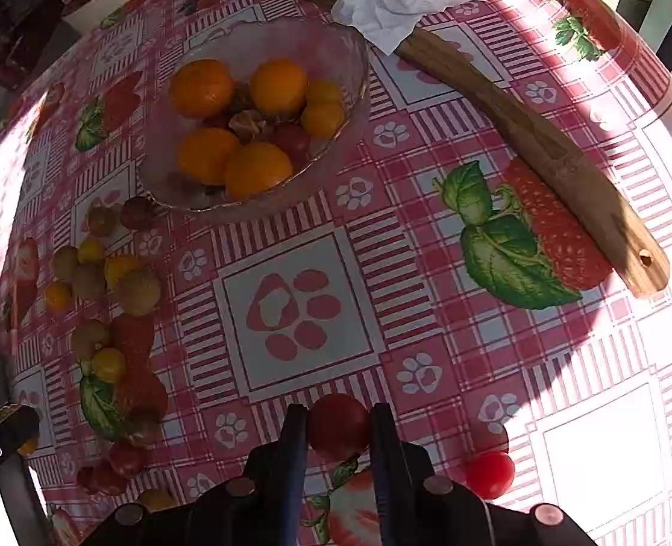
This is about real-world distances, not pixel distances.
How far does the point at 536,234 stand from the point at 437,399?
0.297ft

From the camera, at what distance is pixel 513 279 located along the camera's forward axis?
0.510ft

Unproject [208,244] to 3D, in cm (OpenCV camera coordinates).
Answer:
(-7.1, -1.7, 20.0)

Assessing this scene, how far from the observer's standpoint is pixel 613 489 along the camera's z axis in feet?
0.382

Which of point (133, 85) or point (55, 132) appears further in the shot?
point (55, 132)

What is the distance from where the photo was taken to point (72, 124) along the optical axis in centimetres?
29.0

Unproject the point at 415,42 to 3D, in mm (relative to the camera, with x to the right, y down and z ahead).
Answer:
(48, -145, 195)

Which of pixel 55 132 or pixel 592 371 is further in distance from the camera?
pixel 55 132

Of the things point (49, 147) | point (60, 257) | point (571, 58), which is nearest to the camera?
point (571, 58)

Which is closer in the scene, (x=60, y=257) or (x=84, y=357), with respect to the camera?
(x=84, y=357)

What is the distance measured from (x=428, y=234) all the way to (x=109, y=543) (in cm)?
16.6

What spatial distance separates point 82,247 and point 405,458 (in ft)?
0.778

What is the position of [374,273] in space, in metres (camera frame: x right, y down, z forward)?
(0.018, 0.000, 0.172)

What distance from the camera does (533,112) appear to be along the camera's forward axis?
16.6 centimetres

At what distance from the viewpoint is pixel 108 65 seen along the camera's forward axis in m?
0.303

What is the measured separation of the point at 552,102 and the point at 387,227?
0.128 meters

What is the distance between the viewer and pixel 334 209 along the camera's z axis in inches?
7.32

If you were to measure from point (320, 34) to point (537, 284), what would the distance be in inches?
6.73

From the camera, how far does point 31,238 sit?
0.854ft

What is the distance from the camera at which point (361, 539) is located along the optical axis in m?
0.140

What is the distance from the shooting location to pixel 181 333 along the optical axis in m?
0.190

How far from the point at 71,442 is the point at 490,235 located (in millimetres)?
296

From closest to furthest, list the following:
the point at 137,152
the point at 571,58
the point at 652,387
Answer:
the point at 652,387, the point at 571,58, the point at 137,152
